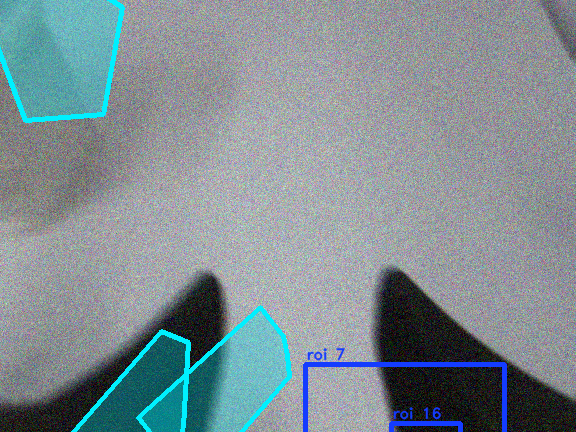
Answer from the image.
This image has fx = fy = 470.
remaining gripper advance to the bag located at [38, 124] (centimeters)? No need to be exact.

24 cm

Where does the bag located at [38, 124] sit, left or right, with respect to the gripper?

Left

